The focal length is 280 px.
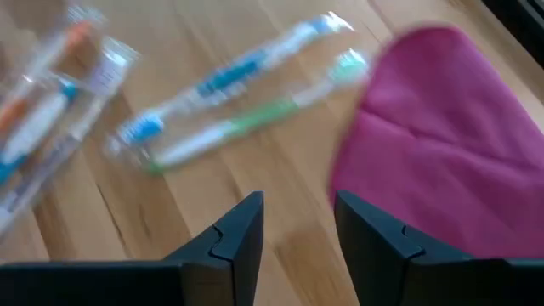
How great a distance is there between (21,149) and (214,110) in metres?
0.14

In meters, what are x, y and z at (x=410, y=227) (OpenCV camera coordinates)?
(0.035, 0.020, 0.073)

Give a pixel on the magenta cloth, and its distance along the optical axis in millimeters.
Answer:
[442, 135], 210 millimeters

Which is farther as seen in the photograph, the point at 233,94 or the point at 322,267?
the point at 233,94

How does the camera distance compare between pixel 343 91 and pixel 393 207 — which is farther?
pixel 343 91

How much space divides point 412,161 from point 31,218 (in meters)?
0.27

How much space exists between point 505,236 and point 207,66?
250 mm

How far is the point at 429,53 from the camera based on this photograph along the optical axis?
0.732 ft

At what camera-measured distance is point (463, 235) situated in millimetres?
190

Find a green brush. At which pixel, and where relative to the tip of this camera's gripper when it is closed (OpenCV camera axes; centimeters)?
(262,116), offset (-2.3, -4.7, 10.6)

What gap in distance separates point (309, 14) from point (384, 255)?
228mm

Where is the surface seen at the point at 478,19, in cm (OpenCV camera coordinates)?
(18.4, -12.1, 24.9)

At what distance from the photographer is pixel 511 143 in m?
0.20

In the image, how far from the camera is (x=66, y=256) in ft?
0.60

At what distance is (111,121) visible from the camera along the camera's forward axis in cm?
20.8

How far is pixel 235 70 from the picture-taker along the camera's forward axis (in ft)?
0.72

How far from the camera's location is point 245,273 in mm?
70

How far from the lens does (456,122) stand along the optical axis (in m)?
0.21

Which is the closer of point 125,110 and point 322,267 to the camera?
point 322,267
